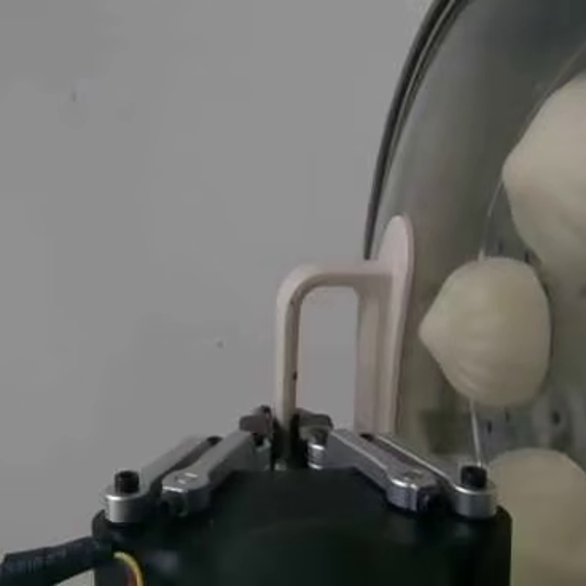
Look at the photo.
| depth to the baozi near (483, 332) | 10 in. |
